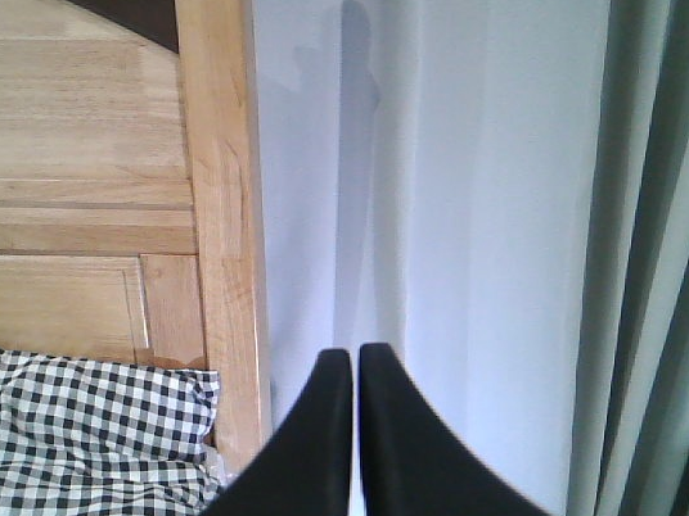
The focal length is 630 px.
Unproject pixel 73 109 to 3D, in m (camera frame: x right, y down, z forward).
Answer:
(-0.271, -0.149, 0.638)

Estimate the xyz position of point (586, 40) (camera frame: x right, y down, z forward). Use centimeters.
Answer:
(26.8, -24.1, 69.6)

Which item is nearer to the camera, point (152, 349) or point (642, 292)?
point (152, 349)

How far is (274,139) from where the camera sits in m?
0.773

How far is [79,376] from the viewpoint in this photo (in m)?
0.717

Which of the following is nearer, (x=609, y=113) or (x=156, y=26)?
(x=156, y=26)

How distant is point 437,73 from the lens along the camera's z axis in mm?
697

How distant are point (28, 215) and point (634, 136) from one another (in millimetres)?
715

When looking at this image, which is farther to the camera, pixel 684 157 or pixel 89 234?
pixel 684 157

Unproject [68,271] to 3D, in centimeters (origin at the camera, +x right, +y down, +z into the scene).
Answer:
(-30.3, 1.4, 70.9)

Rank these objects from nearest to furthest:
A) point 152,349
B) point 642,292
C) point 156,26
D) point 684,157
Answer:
point 156,26 → point 152,349 → point 684,157 → point 642,292

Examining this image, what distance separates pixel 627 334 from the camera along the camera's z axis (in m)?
0.929

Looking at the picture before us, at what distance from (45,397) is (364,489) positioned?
2.259 ft

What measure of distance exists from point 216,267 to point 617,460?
27.81 inches

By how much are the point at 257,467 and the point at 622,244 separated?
2.830 ft

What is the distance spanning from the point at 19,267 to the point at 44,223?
0.063 metres

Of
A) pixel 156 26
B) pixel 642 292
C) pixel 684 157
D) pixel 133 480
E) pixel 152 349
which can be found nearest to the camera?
pixel 156 26

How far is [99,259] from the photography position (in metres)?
0.701

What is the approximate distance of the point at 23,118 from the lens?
0.645 meters

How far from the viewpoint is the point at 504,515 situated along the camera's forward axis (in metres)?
0.067

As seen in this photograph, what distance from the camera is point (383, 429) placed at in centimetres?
8.8

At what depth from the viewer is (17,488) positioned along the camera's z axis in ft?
2.048

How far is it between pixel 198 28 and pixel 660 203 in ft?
2.075
